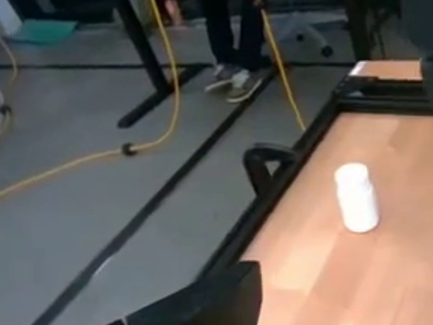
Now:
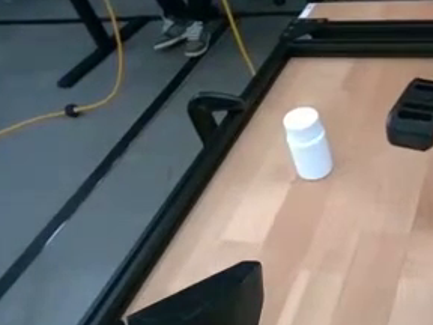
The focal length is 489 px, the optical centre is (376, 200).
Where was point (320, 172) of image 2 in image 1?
[367, 225]
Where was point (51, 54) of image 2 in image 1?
[114, 97]
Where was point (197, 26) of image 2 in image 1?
[244, 74]
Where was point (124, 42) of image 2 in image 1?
[180, 87]
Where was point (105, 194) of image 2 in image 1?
[152, 230]
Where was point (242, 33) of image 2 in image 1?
[291, 84]
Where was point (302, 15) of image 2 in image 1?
[353, 72]
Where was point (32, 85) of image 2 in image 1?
[94, 124]
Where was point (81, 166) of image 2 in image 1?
[132, 202]
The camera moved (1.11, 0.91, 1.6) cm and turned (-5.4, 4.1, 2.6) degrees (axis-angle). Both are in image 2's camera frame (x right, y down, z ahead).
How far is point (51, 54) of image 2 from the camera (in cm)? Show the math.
Same point in image 1: (114, 97)
Lens distortion: small
Corrected for the turn = (114, 97) rotated by (5.4, -4.1, -2.6) degrees = (54, 56)
Shift in x = 54 − 51 = 3 px, too small to triangulate
Estimated depth ≈ 306.8 cm
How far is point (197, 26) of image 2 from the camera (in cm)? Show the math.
Same point in image 1: (244, 74)
Lens distortion: small
Corrected for the turn = (244, 74) rotated by (5.4, -4.1, -2.6) degrees = (194, 27)
Shift in x = 194 − 197 = -3 px, too small to triangulate
Estimated depth ≈ 293.9 cm
